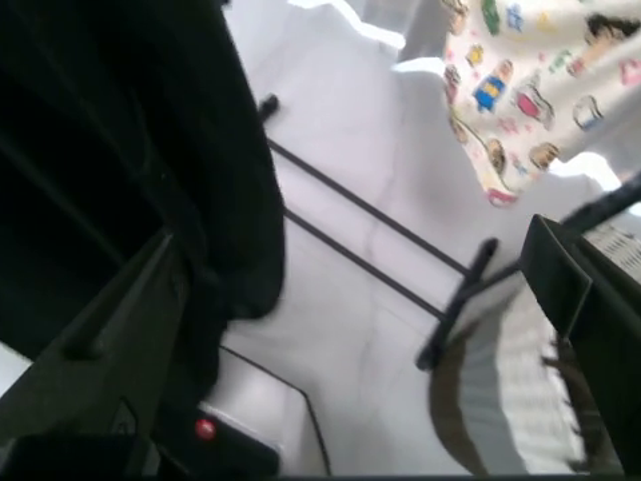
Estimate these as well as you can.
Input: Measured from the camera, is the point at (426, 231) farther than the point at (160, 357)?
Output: yes
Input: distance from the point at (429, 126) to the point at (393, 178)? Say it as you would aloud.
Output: two hundred eighteen millimetres
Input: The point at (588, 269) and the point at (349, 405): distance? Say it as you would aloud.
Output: nine hundred forty-six millimetres
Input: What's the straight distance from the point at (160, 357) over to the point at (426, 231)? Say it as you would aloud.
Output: one thousand eighty-eight millimetres
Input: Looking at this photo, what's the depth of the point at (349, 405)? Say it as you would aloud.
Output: nine hundred ninety millimetres
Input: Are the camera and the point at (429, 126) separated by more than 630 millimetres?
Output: yes
